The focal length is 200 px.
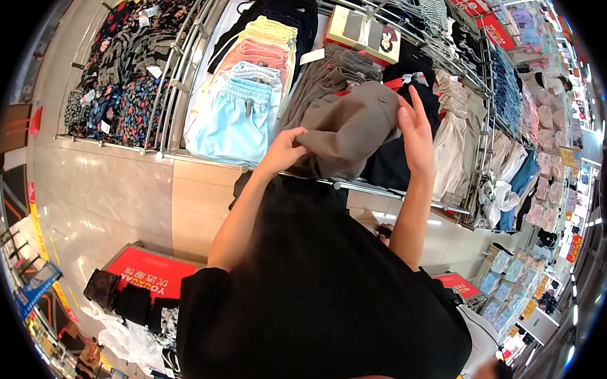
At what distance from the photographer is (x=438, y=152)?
30.69 inches

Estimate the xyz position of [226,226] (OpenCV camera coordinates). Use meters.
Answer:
(-0.150, 0.072, 0.372)

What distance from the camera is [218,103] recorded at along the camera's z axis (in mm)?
555

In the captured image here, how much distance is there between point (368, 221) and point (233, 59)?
1.51m

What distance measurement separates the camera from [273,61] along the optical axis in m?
0.52

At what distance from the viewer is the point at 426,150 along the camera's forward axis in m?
0.30

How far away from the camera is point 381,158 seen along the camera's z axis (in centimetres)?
70.0

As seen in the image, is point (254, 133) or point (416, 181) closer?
point (416, 181)

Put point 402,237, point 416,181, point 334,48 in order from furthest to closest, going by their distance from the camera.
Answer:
point 334,48 > point 402,237 > point 416,181

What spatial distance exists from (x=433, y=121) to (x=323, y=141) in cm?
52.9

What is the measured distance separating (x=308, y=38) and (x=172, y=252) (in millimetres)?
1675

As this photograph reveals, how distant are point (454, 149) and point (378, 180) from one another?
1.550ft

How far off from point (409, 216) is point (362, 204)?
1373 millimetres

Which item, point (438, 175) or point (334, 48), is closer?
point (334, 48)

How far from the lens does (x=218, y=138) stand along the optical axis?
0.57m

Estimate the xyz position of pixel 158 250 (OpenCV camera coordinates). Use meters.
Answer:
(-1.176, 0.484, 1.278)

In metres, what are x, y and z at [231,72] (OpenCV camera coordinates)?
(-0.218, -0.355, 0.511)

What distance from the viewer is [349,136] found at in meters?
0.36

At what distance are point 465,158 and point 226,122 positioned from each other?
44.99 inches

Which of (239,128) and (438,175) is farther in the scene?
(438,175)

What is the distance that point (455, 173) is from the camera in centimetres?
84.1

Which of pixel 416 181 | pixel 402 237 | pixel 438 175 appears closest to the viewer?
pixel 416 181

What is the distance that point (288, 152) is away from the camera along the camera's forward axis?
0.40 metres
